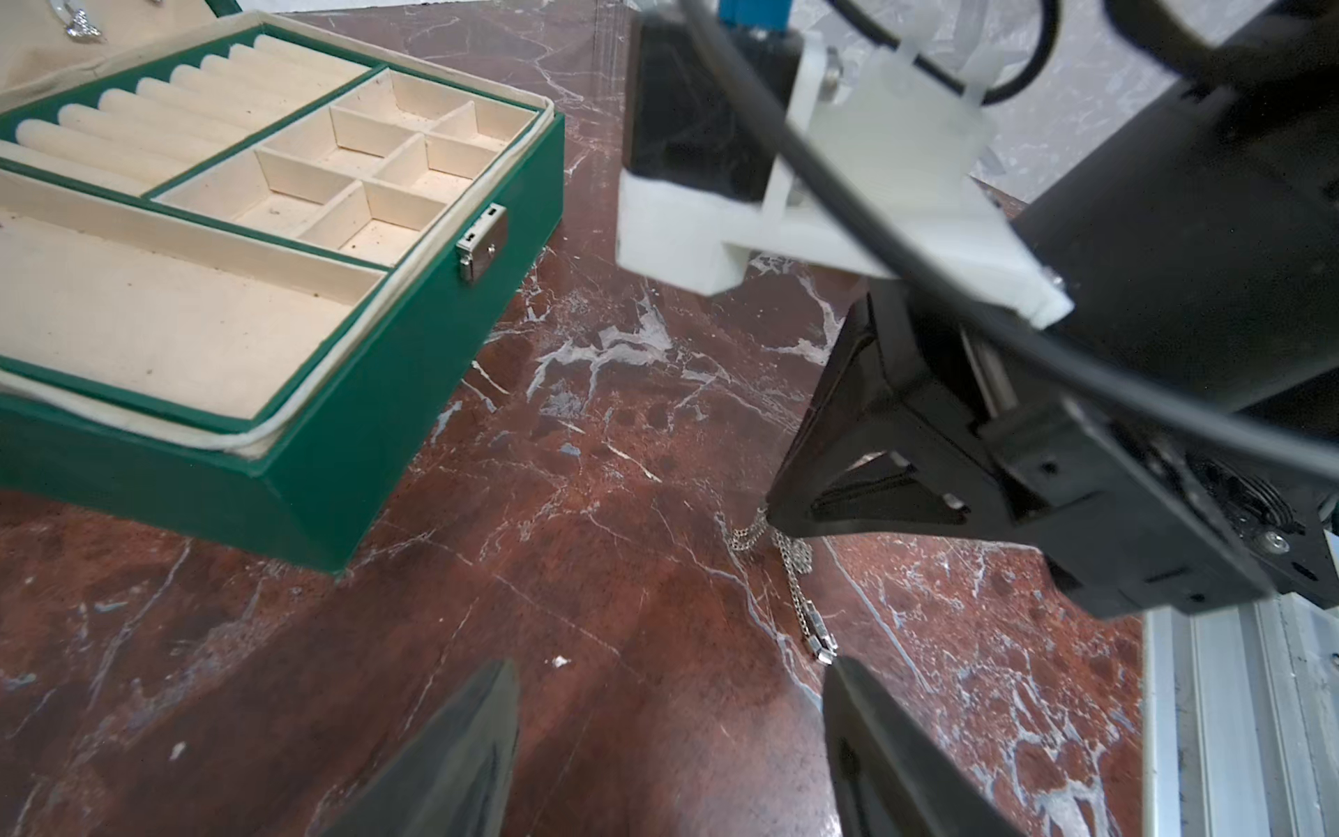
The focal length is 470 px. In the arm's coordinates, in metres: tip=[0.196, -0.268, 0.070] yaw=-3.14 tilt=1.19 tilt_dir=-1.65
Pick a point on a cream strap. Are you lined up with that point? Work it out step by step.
Cream strap: at (248, 443)
Where the gripper would land if lowered straight down: (627, 738)
Gap right in the image ≈ -0.100 m
Gap up in the image ≈ 0.043 m
Image right, in the arm's axes = (cos(yaw), sin(yaw)) = (cos(-3.14), sin(-3.14)) = (-1.000, -0.002)
Image up, in the arm's axes = (-sin(yaw), cos(yaw)) = (0.002, -1.000)
Move = gap right * image right + gap up * image up = -0.100 * (-1.000, -0.002) + 0.043 * (0.002, -1.000) = (0.100, -0.043) m
Target = tip + move = (0.196, -0.268) + (0.100, -0.043) = (0.296, -0.311) m
Length of the move = sqrt(0.100^2 + (-0.043)^2) = 0.109 m
Lined up (within 0.02 m)? 0.109 >= 0.02, so no
